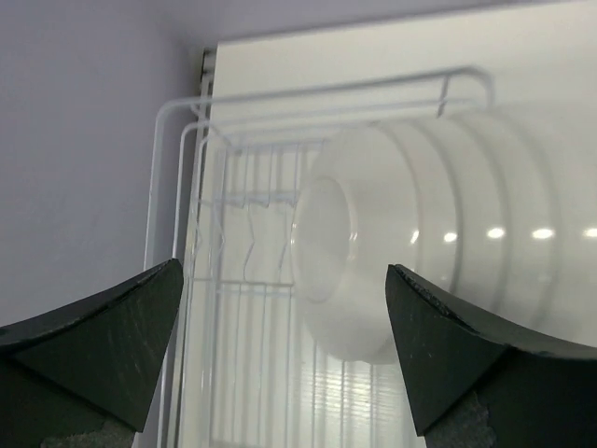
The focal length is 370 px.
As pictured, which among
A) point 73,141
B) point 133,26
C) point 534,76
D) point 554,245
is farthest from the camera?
point 133,26

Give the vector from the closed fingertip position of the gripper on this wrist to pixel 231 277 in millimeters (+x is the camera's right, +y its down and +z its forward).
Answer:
(-73, 45, 294)

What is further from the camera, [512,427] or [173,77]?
[173,77]

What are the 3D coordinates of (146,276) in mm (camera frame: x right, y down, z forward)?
(-50, 17, 121)

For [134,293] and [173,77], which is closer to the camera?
[134,293]

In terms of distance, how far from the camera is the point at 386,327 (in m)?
0.25

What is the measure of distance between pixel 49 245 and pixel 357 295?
27.5cm

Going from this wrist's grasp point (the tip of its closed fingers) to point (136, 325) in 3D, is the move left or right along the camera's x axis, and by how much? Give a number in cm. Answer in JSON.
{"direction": "left", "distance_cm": 4.2}

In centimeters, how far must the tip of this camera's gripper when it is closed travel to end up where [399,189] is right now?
12.8

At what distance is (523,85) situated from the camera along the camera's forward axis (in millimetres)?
373

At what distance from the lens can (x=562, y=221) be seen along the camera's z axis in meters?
0.20

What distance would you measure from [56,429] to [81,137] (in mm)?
341

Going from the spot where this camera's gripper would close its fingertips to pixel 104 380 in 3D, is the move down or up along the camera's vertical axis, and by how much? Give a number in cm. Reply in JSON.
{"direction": "down", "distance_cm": 2.1}

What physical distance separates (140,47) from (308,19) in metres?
0.20

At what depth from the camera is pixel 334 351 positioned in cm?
29.9

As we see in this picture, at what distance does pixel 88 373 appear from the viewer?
0.09 m

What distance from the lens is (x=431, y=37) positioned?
1.337 feet

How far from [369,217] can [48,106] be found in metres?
0.30

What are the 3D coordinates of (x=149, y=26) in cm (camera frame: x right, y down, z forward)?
(-17.7, -23.9, 43.3)

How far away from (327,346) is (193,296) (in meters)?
0.22

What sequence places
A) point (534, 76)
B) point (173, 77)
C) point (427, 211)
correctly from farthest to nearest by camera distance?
point (173, 77)
point (534, 76)
point (427, 211)

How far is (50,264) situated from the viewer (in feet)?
1.07

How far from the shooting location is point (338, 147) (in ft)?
0.99

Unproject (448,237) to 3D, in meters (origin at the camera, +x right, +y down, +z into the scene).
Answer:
(0.093, 0.007, 0.223)

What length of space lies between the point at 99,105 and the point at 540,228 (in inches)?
15.62

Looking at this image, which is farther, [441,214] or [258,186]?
[258,186]

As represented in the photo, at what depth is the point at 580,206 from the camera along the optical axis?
19.5 cm
